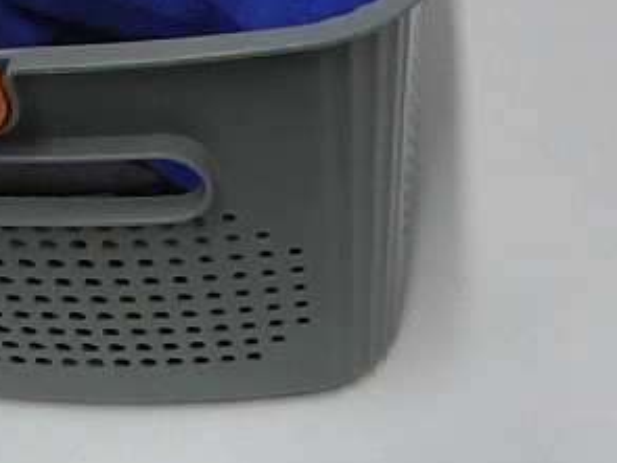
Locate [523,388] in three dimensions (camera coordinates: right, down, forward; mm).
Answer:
(90, 66, 427)

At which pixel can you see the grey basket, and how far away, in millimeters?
(105, 288), 365 millimeters

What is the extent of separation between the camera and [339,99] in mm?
303

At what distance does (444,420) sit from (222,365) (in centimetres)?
9.4

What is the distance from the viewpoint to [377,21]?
0.29m

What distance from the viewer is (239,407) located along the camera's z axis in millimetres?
429

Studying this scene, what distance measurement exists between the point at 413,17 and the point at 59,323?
0.17 m

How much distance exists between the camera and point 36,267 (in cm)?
35.9

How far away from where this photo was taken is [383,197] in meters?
0.35

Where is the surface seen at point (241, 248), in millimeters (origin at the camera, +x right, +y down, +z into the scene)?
(-23, 6, 350)

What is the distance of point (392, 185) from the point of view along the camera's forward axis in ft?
1.16

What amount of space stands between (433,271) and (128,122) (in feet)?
0.69

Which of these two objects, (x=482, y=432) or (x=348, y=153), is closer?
(x=348, y=153)

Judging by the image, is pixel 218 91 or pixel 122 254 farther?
pixel 122 254

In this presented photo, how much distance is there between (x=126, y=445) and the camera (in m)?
0.42

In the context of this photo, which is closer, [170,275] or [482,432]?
[170,275]

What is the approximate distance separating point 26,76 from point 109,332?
0.13 metres

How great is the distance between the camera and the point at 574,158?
520 millimetres
